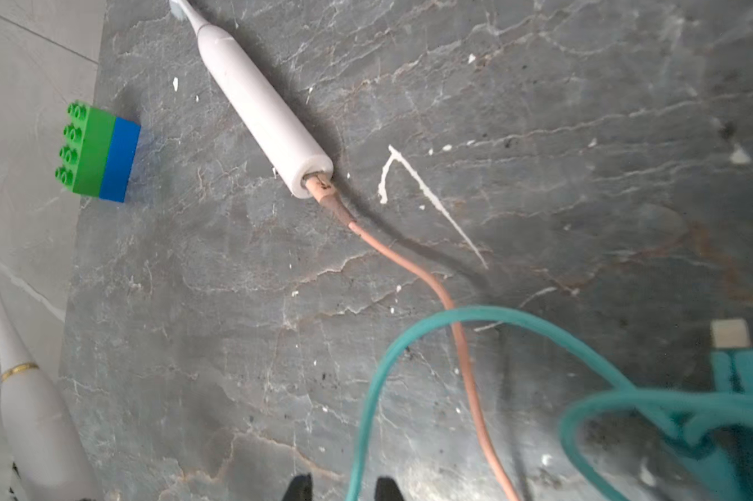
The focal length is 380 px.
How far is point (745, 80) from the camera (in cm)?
11.1
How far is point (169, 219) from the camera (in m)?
0.28
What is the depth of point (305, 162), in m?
0.18
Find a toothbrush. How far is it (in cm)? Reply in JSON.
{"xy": [298, 158], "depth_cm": 17.9}
